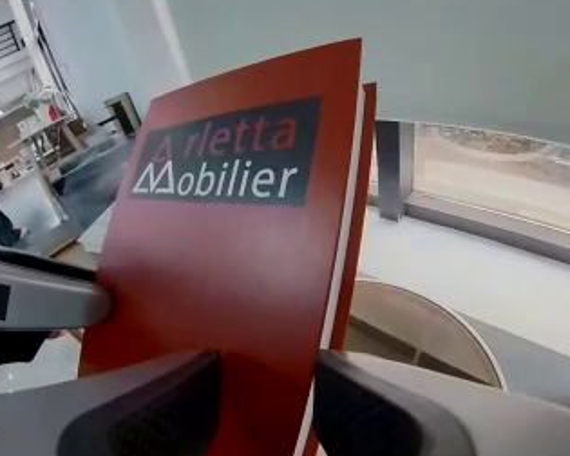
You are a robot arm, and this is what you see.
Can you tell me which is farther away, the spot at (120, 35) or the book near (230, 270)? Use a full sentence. When the spot at (120, 35) and the book near (230, 270) are compared by camera distance, the farther is the spot at (120, 35).
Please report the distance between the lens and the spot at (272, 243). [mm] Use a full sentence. From the lens, the spot at (272, 243) is about 111mm away.
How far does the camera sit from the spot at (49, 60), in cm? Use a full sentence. The distance from the camera to the spot at (49, 60) is 343.8cm.
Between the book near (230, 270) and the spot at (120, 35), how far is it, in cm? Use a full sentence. The distance of the spot at (120, 35) from the book near (230, 270) is about 137.4cm.
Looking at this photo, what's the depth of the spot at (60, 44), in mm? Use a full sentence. Relative to the camera, the spot at (60, 44) sits at a depth of 1527mm.
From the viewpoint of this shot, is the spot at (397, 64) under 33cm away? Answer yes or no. no
